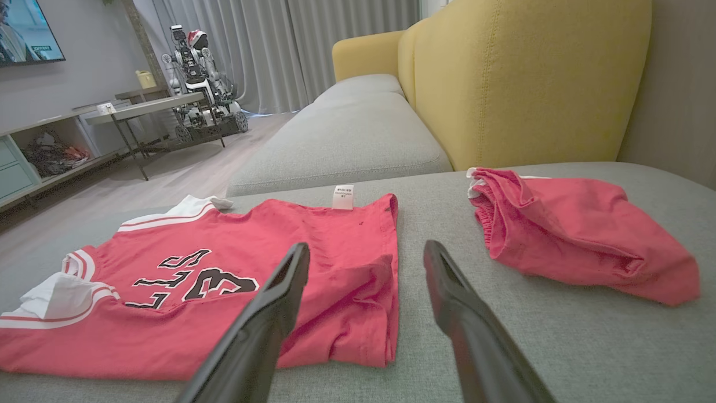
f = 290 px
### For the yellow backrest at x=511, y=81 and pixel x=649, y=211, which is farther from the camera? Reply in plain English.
As for the yellow backrest at x=511, y=81 and pixel x=649, y=211, the farther away is the yellow backrest at x=511, y=81.

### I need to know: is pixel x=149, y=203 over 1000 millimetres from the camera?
Yes

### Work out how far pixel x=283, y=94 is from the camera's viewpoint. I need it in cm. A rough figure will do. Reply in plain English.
From the lens, pixel x=283, y=94 is about 364 centimetres away.

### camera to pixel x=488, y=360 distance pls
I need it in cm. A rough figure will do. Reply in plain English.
In camera coordinates, pixel x=488, y=360 has a depth of 6 centimetres.

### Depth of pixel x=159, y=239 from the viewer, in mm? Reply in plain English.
The camera sees pixel x=159, y=239 at a depth of 381 millimetres.

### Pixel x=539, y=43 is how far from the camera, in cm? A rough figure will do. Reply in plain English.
In this image, the depth of pixel x=539, y=43 is roughly 47 centimetres.

